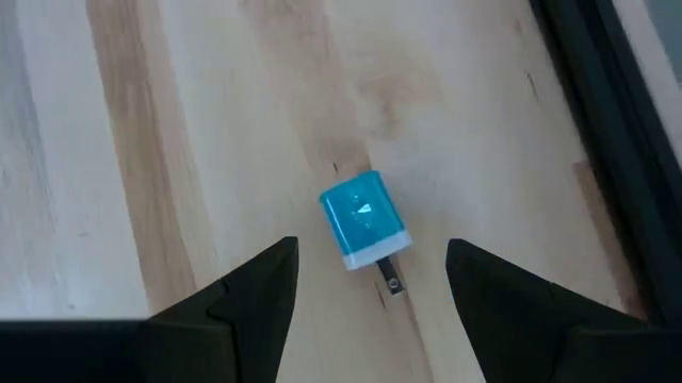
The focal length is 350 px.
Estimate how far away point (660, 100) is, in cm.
13.7
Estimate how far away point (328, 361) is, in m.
0.161
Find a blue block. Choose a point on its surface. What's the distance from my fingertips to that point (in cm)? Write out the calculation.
Where the fingertips would meet: at (375, 252), depth ~ 10.9 cm
Blue block: at (370, 233), depth ~ 13.2 cm
Forward = object depth - fingertip depth = 13.2 - 10.9 = 2.3 cm
Right of the fingertips ~ 0.0 cm
Down from the fingertips ~ -0.4 cm
Total distance = sqrt(forward**2 + right**2 + down**2) = sqrt(2.3**2 + 0.0**2 + (-0.4)**2) = 2.3 cm
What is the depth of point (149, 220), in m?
0.182
